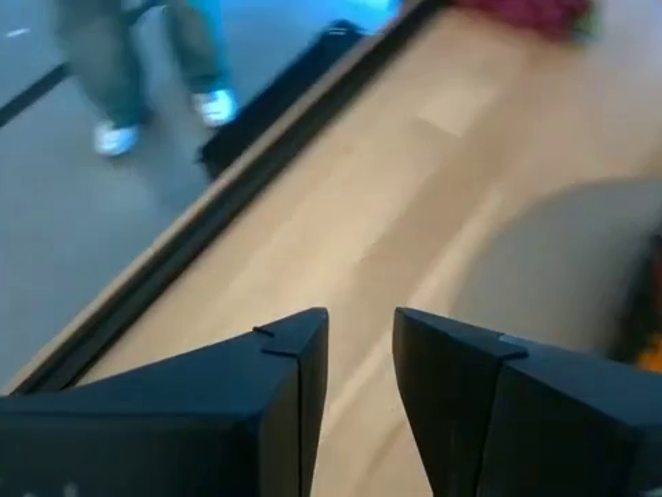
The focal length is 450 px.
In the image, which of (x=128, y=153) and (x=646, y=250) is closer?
(x=646, y=250)

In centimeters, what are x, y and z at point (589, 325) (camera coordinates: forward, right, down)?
(33.3, 19.2, 5.7)

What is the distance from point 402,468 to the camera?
28.8 cm

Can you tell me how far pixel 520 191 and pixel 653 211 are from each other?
0.111 m

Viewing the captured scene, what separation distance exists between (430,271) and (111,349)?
0.802ft

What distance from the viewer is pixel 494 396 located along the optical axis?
0.210 ft

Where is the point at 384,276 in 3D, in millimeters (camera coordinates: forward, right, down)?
(347, 41, 22)

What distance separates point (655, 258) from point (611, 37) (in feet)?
0.874

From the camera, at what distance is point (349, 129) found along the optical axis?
407 millimetres

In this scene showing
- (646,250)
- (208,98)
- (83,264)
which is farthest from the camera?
(208,98)

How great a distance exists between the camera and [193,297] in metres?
0.335

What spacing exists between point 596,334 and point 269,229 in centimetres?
26.0

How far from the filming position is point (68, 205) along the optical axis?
126.3cm

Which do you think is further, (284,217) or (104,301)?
(284,217)

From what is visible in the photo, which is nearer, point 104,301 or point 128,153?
point 104,301

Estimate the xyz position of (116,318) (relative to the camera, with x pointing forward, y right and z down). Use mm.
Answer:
(313, -153, 50)

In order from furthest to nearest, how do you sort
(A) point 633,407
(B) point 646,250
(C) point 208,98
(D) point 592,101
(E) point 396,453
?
(C) point 208,98, (D) point 592,101, (B) point 646,250, (E) point 396,453, (A) point 633,407

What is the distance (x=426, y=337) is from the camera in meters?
0.085

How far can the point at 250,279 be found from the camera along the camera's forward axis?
34.2 cm

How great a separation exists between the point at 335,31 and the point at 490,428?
99.1 centimetres

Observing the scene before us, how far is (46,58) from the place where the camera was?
1516 mm

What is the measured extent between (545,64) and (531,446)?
483 mm

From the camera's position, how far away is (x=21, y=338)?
1.091 meters
